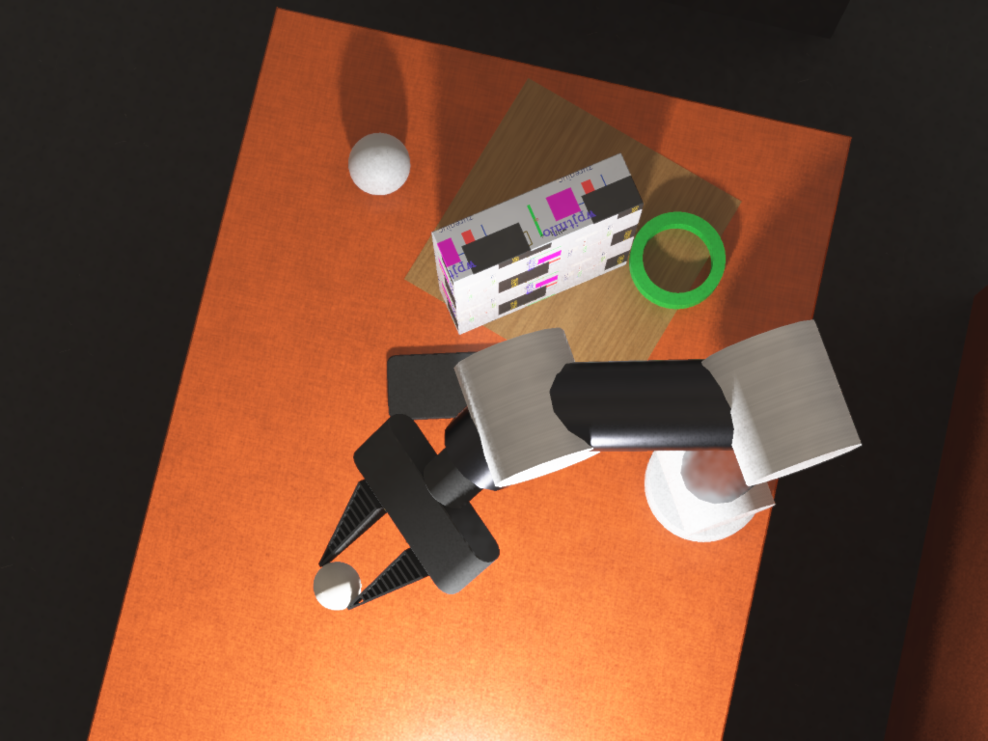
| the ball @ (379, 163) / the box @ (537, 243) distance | 0.31 m |
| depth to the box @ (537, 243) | 2.03 m |
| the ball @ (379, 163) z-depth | 2.27 m |
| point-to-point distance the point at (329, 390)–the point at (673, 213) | 0.42 m |
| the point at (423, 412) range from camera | 2.29 m |
